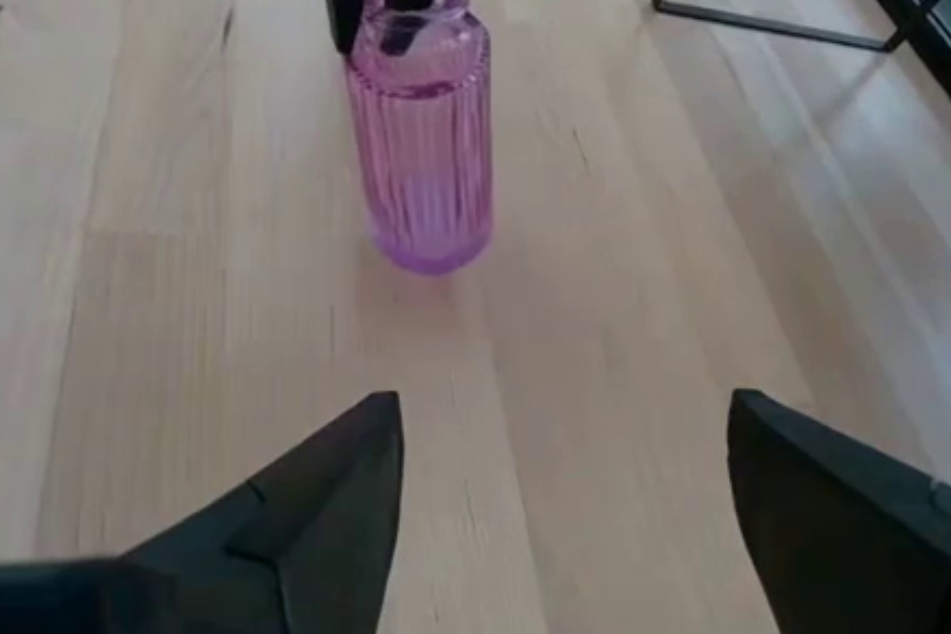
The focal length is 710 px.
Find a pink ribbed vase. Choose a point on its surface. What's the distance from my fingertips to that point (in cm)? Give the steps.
Where the fingertips would meet: at (559, 432), depth ~ 10.9 cm
Pink ribbed vase: at (417, 61), depth ~ 19.8 cm
Forward = object depth - fingertip depth = 19.8 - 10.9 = 8.9 cm
Right of the fingertips ~ -3.1 cm
Down from the fingertips ~ -8.9 cm
Straight-line distance = sqrt(forward**2 + right**2 + down**2) = sqrt(8.9**2 + (-3.1)**2 + (-8.9)**2) = 13.0 cm
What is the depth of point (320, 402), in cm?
23.3
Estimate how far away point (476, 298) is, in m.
0.275
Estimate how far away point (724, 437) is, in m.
0.272
